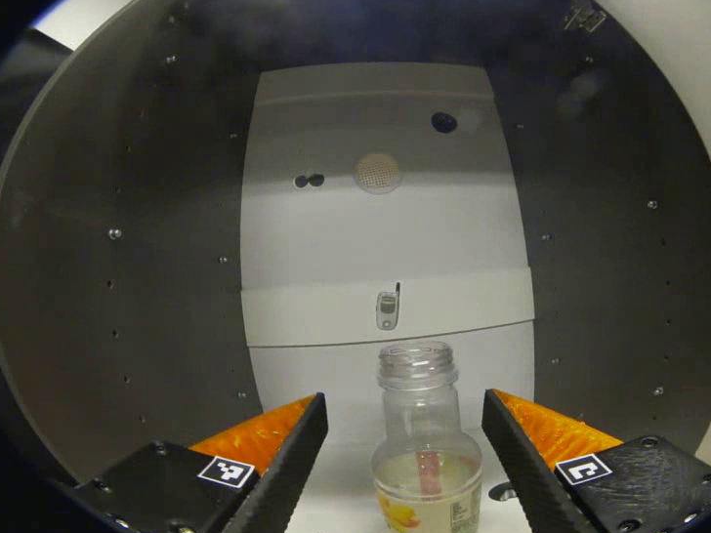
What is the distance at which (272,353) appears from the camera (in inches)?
12.87

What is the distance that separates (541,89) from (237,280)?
39.8 cm

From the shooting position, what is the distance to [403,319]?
322 mm

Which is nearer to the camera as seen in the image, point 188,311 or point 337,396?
point 188,311

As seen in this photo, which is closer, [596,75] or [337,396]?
[596,75]

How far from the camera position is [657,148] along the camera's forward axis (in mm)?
112

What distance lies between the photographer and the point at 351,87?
370 millimetres

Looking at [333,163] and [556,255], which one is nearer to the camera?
[556,255]

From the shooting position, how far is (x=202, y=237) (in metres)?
0.254

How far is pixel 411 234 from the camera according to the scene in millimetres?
335

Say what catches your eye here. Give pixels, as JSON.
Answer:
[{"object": "clear lidless plastic bottle", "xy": [427, 466]}]

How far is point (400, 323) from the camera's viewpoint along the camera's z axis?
322 mm

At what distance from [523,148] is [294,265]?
0.992ft

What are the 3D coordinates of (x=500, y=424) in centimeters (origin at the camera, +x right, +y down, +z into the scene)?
(6.1, 8.2, 11.3)

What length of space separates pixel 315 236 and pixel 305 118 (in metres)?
0.184

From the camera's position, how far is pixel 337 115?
36.5 centimetres

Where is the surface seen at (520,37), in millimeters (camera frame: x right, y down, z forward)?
(173, -305, 230)

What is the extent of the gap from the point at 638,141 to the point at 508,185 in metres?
0.210
